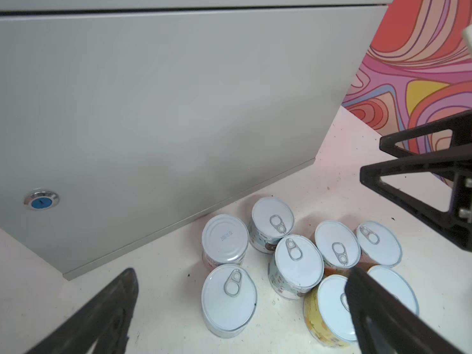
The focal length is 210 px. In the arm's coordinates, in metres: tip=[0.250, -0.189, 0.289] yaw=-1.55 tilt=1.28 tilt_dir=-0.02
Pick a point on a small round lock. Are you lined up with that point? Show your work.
Small round lock: at (41, 200)
Going straight down, the gripper lands: below the image
Gap right in the image: about -0.191 m
Gap up in the image: about 0.103 m
Image right, in the arm's axes = (cos(yaw), sin(yaw)) = (cos(-1.55), sin(-1.55)) = (0.021, -1.000)
Image up, in the arm's axes = (-sin(yaw), cos(yaw)) = (1.000, 0.021)
Move = gap right * image right + gap up * image up = -0.191 * (0.021, -1.000) + 0.103 * (1.000, 0.021) = (0.099, 0.193) m
Target = tip + move = (0.250, -0.189) + (0.099, 0.193) = (0.349, 0.004) m
Distance to move = sqrt(0.099^2 + 0.193^2) = 0.217 m
Lined up (within 0.02 m)? 0.217 >= 0.02, so no
